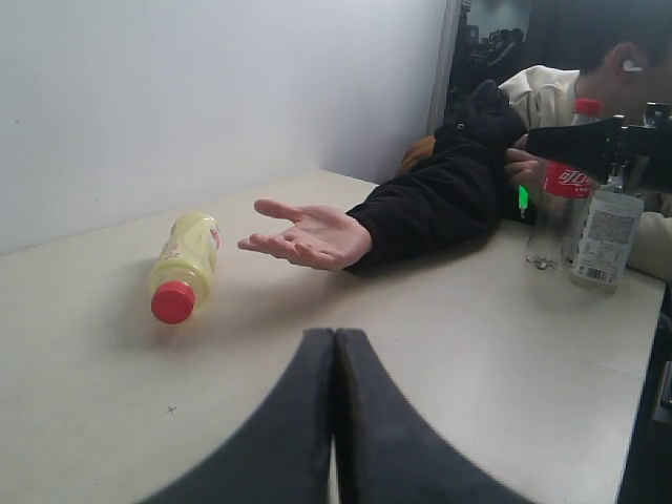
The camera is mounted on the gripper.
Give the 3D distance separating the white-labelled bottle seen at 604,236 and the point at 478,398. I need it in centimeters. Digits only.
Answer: 33.6
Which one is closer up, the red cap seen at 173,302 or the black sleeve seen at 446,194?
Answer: red cap
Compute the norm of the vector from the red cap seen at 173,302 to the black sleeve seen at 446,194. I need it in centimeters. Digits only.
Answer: 43.7
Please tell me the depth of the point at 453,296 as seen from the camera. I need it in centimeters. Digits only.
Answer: 64.5
